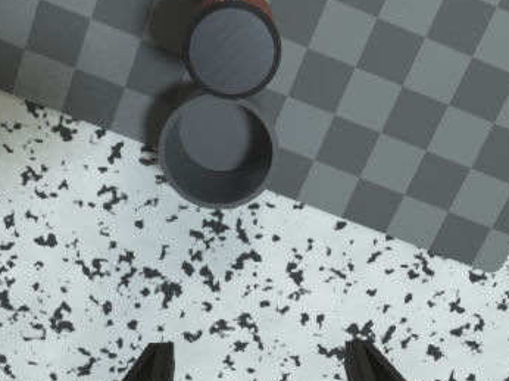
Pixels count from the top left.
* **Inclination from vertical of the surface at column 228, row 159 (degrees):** 90 deg
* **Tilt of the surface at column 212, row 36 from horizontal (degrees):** 0 deg
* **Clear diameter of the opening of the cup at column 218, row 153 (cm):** 7 centimeters
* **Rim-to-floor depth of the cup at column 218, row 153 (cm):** 6 centimeters
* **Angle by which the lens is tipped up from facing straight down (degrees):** 19 deg
